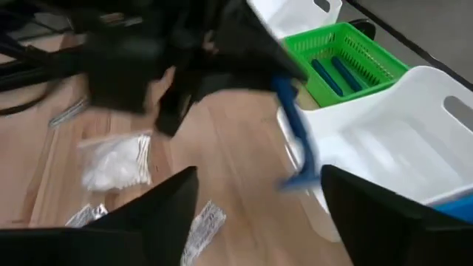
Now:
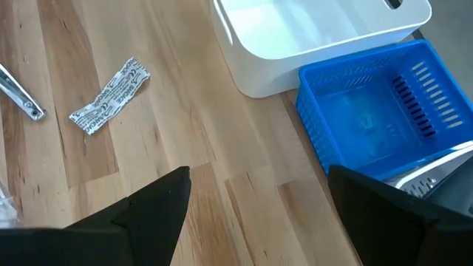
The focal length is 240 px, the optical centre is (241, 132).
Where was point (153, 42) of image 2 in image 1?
[230, 182]
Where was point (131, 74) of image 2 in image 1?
[210, 218]
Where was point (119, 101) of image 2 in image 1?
[198, 246]
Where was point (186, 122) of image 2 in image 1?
out of view
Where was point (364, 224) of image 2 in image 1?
on the gripper
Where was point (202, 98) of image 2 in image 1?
[278, 246]
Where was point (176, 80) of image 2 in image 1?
[251, 223]
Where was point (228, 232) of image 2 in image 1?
out of view
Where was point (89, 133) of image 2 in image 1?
out of view
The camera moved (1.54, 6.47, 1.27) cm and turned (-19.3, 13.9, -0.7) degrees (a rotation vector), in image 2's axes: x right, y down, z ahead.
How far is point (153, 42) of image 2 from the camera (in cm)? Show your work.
Same point in image 1: (230, 182)
Lens distortion: small
Without the rotation = (230, 182) rotated by (19.3, -13.9, 0.7) degrees = (170, 100)
Shift in y = 100 - 42 = 58 px
Pixels from centre = 100 - 132 = -32 px
Depth = (focal length × move down - pixels from centre × move ahead) / shift = (240 × 6.47 - (-32) × 1.27) / 58 = (1552.8 - (-40.64)) / 58 = 1593.44 / 58 = 27.5 cm
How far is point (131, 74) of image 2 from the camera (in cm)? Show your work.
Same point in image 1: (210, 218)
Lens distortion: small
Without the rotation = (210, 218) rotated by (19.3, -13.9, 0.7) degrees = (150, 135)
Shift in y = 135 - 74 = 61 px
Pixels from centre = 135 - 132 = 3 px
Depth = (focal length × move down - pixels from centre × move ahead) / shift = (240 × 6.47 - 3 × 1.27) / 61 = (1552.8 - 3.81) / 61 = 1548.99 / 61 = 25.4 cm
